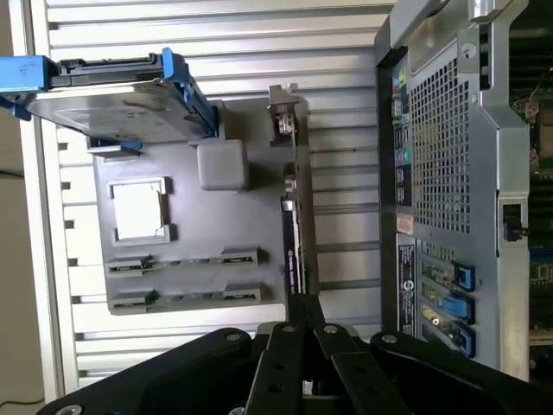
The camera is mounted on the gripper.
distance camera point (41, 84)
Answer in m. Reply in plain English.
0.183 m, roughly.
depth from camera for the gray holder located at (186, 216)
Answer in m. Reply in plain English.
0.342 m or so.
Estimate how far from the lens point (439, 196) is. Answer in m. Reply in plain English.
Looks like 0.246 m.
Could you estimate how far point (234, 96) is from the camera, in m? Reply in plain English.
Approximately 0.350 m.
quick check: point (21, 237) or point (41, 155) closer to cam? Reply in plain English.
The nearer one is point (41, 155).
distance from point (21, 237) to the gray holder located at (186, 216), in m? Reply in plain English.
It's about 1.133 m.
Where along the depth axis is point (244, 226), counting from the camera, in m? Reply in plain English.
Maybe 0.342 m.
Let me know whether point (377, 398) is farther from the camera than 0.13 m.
nope
